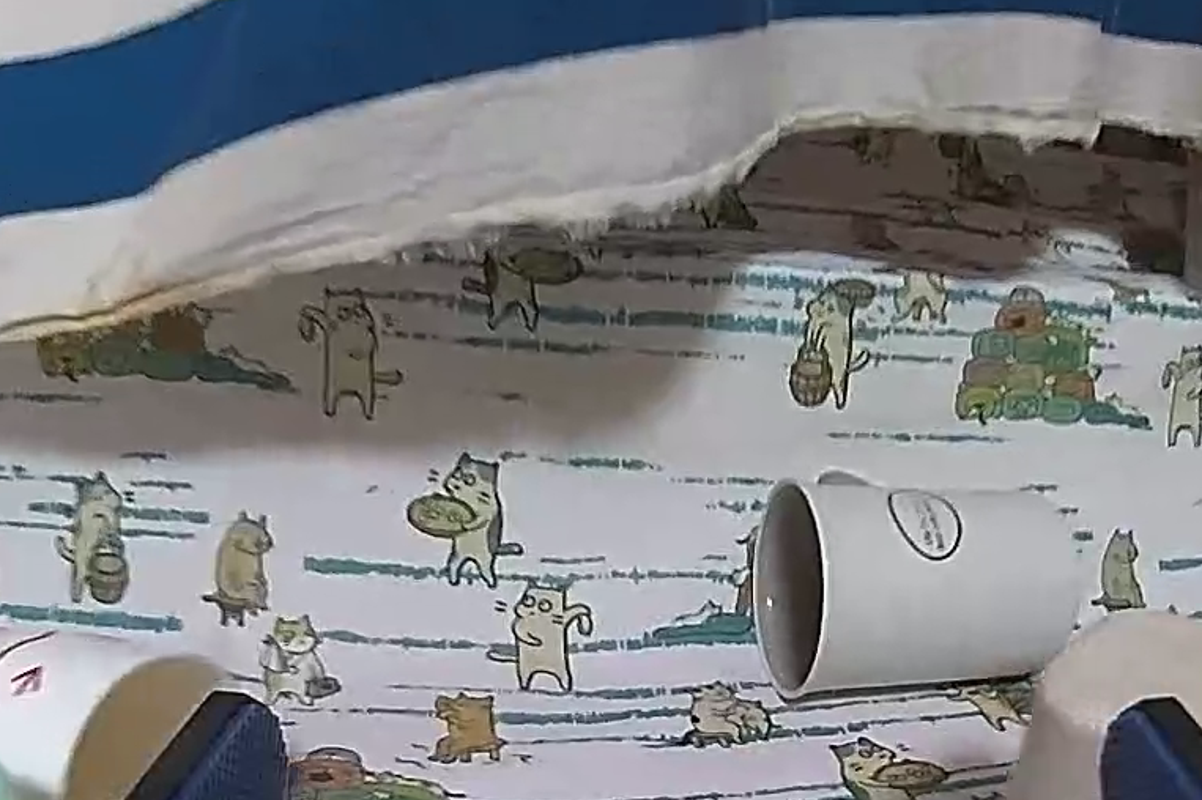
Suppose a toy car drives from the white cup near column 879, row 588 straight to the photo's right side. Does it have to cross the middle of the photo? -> no
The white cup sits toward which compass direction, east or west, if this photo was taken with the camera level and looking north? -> east
